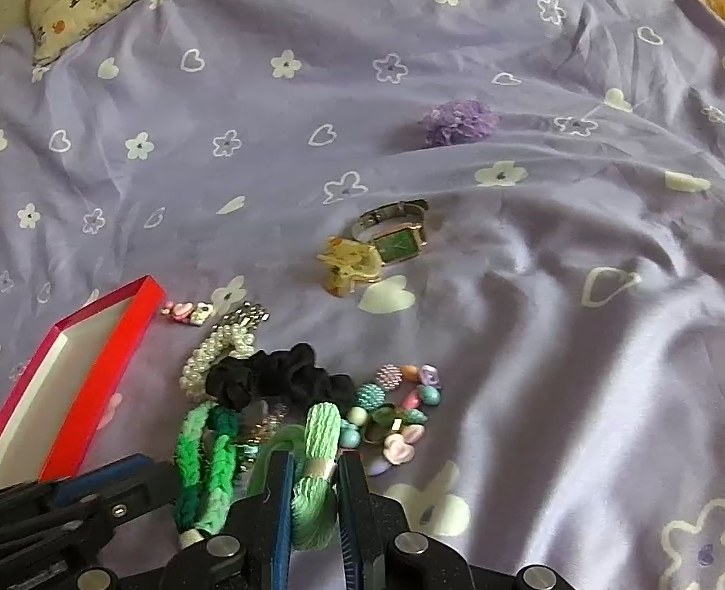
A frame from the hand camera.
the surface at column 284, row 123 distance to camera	53.2 centimeters
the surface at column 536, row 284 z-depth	22.4 centimeters
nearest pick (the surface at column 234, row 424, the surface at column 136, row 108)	The surface at column 234, row 424
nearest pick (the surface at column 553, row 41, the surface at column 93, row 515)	The surface at column 93, row 515
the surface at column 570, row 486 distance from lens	12.6 centimeters
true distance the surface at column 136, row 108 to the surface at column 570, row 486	67.5 centimeters
